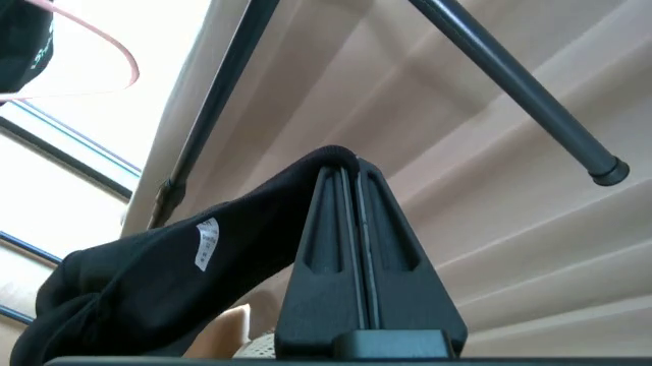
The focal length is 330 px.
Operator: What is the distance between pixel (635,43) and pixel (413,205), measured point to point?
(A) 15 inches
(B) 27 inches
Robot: (A) 15 inches
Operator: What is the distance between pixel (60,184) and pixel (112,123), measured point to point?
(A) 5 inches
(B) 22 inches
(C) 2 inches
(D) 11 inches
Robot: (D) 11 inches
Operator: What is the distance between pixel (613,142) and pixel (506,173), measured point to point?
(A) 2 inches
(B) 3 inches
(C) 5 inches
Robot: (C) 5 inches
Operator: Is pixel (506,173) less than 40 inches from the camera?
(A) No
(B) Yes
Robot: (B) Yes
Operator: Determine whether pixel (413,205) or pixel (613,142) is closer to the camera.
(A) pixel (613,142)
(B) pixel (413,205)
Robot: (A) pixel (613,142)
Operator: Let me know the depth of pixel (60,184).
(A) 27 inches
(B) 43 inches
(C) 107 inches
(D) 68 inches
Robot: (B) 43 inches
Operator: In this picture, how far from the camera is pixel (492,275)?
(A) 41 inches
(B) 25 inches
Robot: (B) 25 inches
